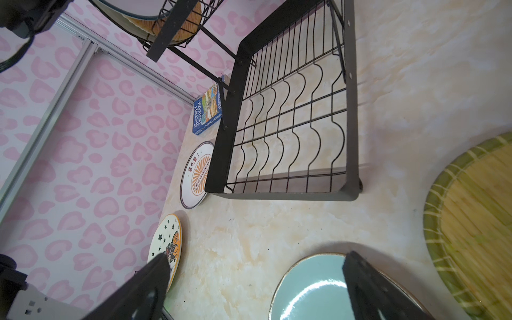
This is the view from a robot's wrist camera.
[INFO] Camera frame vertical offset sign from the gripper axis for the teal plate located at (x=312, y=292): Down.
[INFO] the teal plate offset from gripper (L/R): Right 7.7cm.
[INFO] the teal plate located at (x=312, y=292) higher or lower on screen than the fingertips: Lower.
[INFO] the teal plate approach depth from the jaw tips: 7.3cm.
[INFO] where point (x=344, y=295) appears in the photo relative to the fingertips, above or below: Below.
